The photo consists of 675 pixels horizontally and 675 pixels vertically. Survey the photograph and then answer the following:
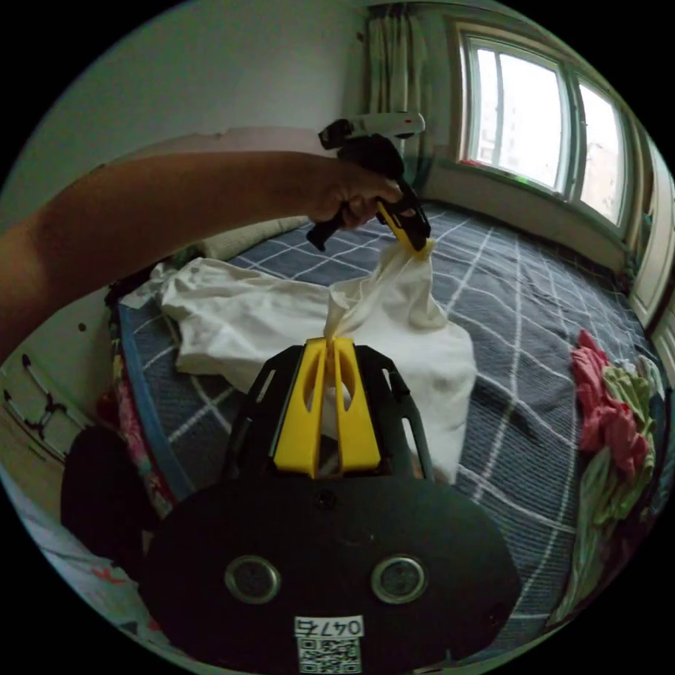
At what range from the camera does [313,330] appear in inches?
14.51

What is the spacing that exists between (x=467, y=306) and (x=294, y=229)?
78.3cm

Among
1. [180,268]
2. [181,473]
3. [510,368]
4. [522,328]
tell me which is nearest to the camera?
[181,473]

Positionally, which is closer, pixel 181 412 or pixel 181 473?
pixel 181 473

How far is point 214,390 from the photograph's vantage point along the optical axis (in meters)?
0.29

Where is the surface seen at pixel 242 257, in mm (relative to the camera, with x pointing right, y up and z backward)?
(-342, 287, -668)

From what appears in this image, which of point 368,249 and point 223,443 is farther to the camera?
point 368,249

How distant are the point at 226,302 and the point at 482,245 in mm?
1050

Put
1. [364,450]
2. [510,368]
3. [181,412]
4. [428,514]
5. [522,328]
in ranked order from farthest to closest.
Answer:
1. [522,328]
2. [510,368]
3. [181,412]
4. [364,450]
5. [428,514]

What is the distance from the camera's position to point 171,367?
0.32 m

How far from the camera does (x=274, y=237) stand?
799mm

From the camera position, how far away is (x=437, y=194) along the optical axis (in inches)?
51.56

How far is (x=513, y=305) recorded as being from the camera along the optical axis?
1.518ft

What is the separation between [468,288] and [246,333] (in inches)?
22.45

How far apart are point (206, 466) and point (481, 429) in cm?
38.5

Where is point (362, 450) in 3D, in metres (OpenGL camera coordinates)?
(0.008, -0.037, -0.062)

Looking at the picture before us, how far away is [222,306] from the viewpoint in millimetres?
429

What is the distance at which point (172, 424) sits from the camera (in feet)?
0.80

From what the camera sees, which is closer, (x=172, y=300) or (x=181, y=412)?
(x=181, y=412)

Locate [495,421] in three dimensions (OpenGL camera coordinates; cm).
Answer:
(23.8, -12.5, -24.2)

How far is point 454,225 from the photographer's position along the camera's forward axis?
98.0 cm

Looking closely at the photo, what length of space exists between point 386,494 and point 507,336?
50.2 centimetres

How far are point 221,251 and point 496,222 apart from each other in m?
1.79
